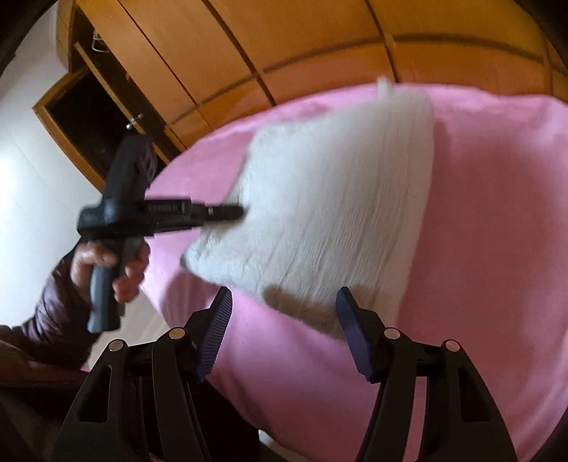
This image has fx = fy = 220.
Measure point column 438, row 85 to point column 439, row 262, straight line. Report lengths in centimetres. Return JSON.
{"estimate_cm": 39.8}

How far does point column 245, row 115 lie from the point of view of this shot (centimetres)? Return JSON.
{"estimate_cm": 70.7}

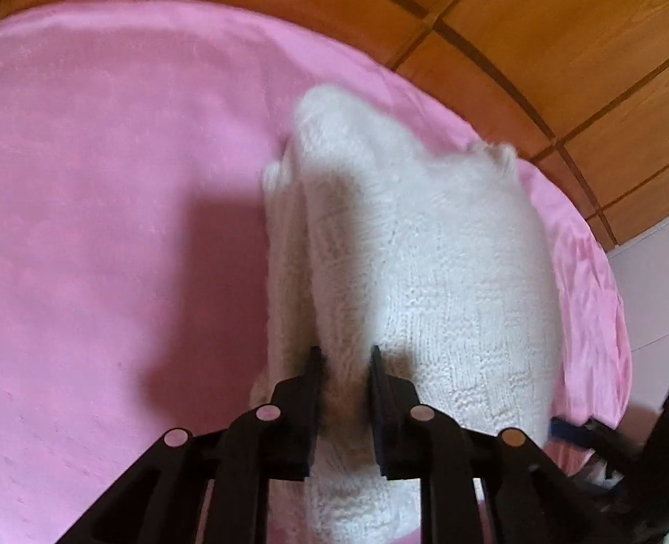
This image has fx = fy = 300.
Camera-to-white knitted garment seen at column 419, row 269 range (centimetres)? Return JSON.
{"estimate_cm": 14.9}

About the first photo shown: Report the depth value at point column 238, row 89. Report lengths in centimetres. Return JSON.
{"estimate_cm": 60.4}

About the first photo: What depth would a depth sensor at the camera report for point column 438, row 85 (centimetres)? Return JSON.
{"estimate_cm": 28.5}

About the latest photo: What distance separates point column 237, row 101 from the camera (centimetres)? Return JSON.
{"estimate_cm": 20.8}

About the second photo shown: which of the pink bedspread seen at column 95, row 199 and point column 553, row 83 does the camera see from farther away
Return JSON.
{"estimate": "point column 553, row 83"}

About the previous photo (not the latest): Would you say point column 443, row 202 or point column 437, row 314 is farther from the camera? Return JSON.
{"estimate": "point column 443, row 202"}

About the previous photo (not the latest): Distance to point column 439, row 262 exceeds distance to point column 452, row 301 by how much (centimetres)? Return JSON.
{"estimate_cm": 2.2}

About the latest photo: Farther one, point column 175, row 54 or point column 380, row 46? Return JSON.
{"estimate": "point column 380, row 46"}

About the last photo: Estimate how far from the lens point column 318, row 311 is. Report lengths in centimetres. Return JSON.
{"estimate_cm": 12.2}

